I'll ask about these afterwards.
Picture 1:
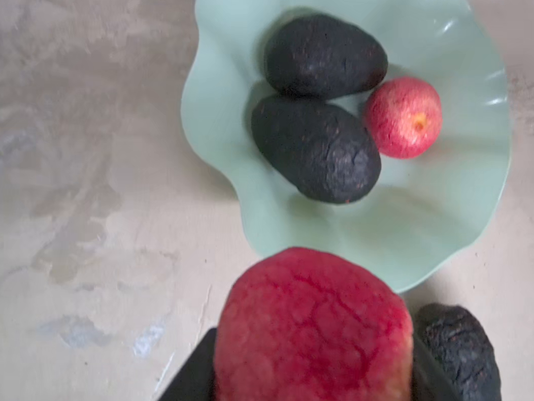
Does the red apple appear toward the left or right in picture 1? right
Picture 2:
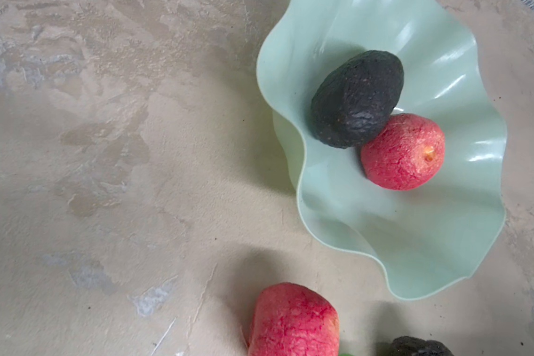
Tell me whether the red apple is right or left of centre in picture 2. right
